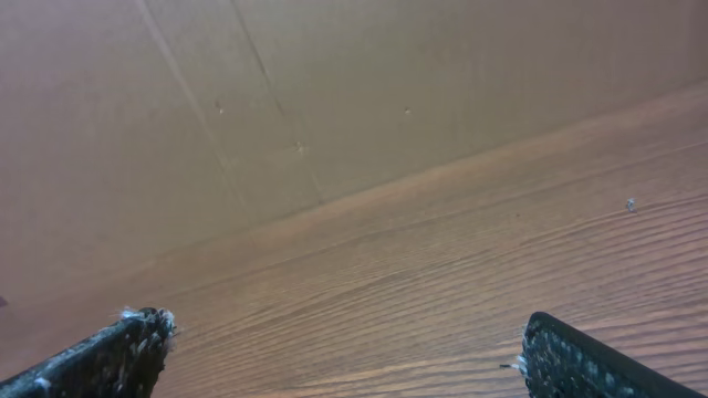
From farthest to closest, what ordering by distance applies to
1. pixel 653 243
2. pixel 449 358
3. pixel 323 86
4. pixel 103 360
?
1. pixel 323 86
2. pixel 653 243
3. pixel 449 358
4. pixel 103 360

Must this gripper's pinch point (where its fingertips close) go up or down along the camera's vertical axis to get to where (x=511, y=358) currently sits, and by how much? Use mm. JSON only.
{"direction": "down", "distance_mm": 87}

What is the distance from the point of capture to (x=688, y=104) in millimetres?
485

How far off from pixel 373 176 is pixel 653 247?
1.327 feet

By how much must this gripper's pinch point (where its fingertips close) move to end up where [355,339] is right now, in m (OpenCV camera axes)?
(0.005, 0.102, 0.249)

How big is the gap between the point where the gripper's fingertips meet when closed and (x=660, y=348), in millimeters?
258

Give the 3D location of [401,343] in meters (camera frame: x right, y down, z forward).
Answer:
(0.045, 0.130, 0.319)

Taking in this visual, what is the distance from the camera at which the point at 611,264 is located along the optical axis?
30.7 centimetres

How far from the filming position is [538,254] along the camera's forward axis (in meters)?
0.35

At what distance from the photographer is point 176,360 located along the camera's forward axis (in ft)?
1.37

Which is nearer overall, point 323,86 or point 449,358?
point 449,358

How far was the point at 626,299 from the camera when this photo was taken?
275mm

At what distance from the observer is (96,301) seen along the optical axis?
66.2cm

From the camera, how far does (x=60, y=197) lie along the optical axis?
70.4cm

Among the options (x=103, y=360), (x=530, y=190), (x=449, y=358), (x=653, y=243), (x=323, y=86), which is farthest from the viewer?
(x=323, y=86)

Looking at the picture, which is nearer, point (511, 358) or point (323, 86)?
point (511, 358)

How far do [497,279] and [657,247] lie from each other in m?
0.13

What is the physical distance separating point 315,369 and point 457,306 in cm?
14.3

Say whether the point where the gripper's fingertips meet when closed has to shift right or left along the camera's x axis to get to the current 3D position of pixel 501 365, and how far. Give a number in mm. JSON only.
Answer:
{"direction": "right", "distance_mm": 113}

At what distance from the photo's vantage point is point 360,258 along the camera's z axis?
461mm

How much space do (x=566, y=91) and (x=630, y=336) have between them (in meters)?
0.42

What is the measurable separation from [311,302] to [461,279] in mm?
173

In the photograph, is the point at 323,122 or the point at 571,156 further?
the point at 323,122

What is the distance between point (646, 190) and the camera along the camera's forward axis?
369 mm

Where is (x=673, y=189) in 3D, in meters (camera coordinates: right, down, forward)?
(0.323, -0.007, 0.356)

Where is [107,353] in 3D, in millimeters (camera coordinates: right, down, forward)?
(-49, 31, 71)

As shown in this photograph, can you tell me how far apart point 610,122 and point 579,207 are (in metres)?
0.23
